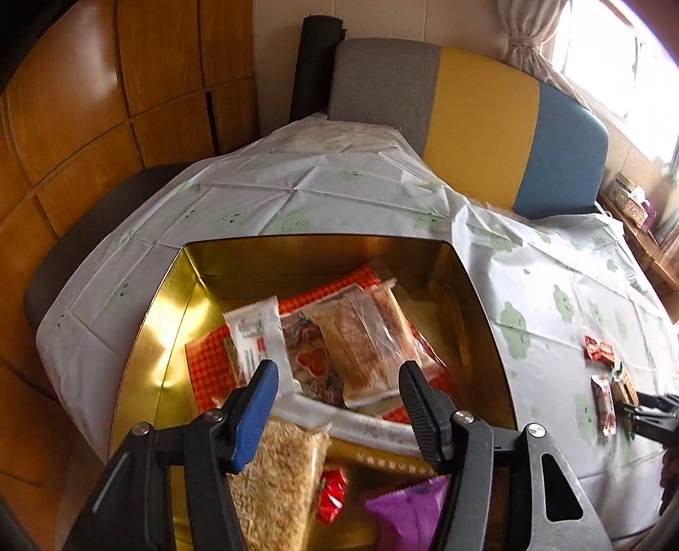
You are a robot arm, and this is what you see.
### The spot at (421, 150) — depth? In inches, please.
30.2

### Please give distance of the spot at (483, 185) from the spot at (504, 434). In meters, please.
0.939

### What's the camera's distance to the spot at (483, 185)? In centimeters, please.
75.6

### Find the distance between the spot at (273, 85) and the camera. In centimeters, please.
96.0

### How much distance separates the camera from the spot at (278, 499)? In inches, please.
4.7

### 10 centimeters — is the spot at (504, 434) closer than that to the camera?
yes

